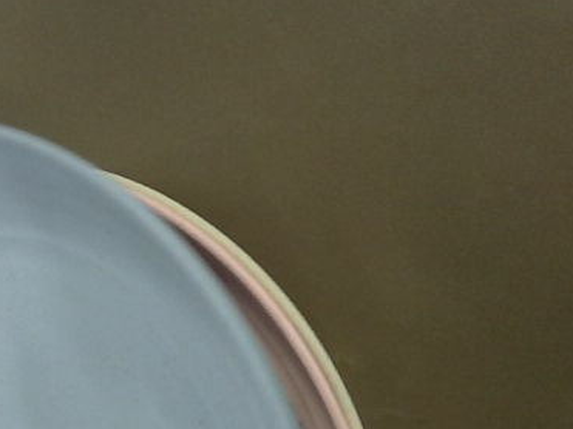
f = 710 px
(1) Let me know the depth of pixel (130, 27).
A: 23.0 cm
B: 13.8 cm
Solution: A
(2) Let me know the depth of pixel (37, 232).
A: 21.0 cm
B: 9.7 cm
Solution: A
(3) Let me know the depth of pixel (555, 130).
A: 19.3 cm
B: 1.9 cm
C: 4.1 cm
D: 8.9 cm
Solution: A
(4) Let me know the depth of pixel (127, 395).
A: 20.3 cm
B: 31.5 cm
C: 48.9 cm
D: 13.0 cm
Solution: A
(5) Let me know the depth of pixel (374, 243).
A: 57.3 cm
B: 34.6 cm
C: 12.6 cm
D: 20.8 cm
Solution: D
